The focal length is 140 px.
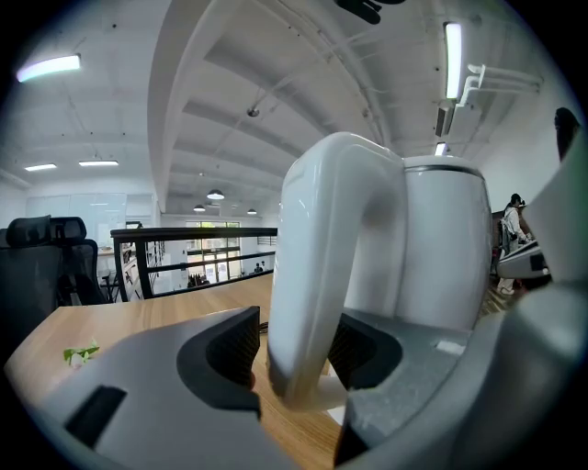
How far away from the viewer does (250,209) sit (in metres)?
6.216

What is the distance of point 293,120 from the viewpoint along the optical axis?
2.804 m

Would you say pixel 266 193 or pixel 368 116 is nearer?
pixel 368 116

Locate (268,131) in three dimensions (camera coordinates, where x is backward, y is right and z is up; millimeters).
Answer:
(-3205, -654, 2811)

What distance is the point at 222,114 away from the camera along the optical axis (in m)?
2.393

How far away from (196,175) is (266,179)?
2.927 meters

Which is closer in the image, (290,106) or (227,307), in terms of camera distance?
(227,307)

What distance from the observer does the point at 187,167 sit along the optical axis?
13.229 ft

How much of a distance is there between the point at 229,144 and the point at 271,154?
1429mm

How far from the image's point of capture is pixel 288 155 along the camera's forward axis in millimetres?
4258

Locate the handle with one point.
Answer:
(322,275)

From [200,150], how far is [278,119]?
8.340 ft

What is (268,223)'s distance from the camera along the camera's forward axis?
625.0 centimetres

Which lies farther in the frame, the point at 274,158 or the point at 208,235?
the point at 274,158

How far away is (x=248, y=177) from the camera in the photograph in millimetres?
5561

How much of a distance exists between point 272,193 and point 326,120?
4254mm

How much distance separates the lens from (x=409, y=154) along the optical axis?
3.311 m

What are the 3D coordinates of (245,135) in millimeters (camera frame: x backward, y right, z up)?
(-3186, -1282, 2732)
